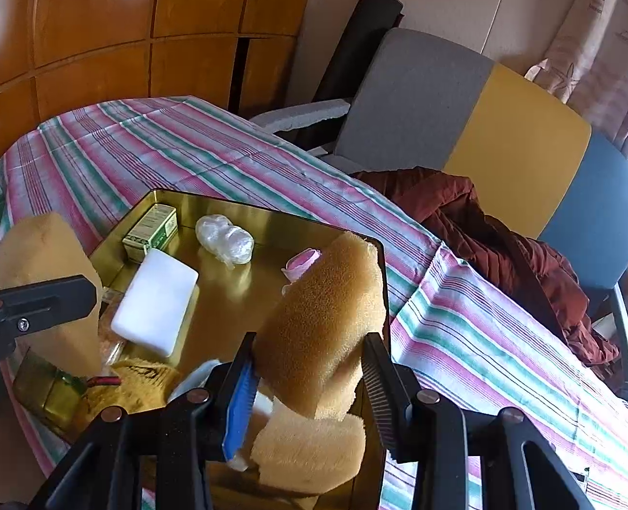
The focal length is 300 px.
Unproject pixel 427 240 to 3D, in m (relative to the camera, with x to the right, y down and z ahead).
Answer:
(0.175, -0.023, 0.433)

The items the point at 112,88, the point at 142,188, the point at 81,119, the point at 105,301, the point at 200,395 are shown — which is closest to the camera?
the point at 200,395

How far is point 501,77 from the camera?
2.100 feet

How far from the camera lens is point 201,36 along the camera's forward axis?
76.8cm

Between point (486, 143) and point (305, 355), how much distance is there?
2.958 feet

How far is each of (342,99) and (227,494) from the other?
108.2cm

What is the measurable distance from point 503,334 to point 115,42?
3.681 ft

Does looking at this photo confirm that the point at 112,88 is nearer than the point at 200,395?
No

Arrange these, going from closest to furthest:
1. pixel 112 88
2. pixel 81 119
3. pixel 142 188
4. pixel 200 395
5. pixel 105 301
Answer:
1. pixel 200 395
2. pixel 105 301
3. pixel 142 188
4. pixel 81 119
5. pixel 112 88

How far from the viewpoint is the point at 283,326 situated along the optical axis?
10.4 cm

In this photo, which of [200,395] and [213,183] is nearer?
[200,395]

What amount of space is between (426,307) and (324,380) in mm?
295

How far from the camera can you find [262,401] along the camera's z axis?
18.2 centimetres

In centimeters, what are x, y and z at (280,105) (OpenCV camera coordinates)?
(-16.8, -75.8, 135.5)

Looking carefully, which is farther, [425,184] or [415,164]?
[415,164]

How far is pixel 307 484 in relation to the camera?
135 millimetres

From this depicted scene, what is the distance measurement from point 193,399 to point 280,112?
0.779 m

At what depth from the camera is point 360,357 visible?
0.105 meters

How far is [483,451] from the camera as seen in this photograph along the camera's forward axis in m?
0.060

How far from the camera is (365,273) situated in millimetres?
112

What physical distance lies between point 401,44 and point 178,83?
771 millimetres

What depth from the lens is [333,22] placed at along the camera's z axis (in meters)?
1.029

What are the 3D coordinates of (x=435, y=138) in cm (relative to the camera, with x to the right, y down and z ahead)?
(38.0, -36.3, 81.8)
